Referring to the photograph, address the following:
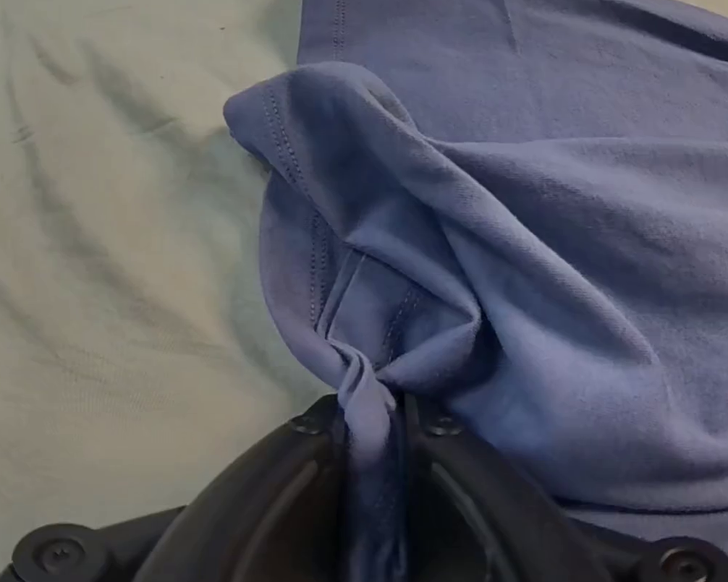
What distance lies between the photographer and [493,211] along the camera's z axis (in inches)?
4.20

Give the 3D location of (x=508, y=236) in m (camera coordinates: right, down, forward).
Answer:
(0.039, -0.014, 0.106)

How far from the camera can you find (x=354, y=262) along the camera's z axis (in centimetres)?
11.9

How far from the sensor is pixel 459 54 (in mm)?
139

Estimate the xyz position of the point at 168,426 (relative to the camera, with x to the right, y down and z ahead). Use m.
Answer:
(-0.055, 0.040, 0.105)

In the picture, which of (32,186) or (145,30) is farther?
(145,30)

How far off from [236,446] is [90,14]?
282mm

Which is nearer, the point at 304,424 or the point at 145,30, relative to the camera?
the point at 304,424

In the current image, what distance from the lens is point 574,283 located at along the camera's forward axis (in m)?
0.104

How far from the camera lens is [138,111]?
147 mm

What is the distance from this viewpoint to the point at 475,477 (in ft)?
0.243

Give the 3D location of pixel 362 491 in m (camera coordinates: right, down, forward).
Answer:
(-0.001, 0.050, 0.095)

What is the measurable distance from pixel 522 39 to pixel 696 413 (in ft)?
0.514

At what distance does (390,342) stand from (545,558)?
7.0cm

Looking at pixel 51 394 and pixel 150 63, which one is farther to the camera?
pixel 150 63

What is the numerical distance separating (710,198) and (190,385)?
0.192 m

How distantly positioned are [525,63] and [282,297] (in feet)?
0.421

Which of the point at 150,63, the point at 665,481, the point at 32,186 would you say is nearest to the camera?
the point at 665,481

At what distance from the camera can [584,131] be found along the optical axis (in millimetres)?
129

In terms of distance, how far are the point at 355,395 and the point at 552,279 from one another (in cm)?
6.1

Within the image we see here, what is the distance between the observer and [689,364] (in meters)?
0.104

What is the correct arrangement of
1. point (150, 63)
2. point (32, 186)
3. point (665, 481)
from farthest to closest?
point (150, 63), point (32, 186), point (665, 481)

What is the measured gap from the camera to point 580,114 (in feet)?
0.431
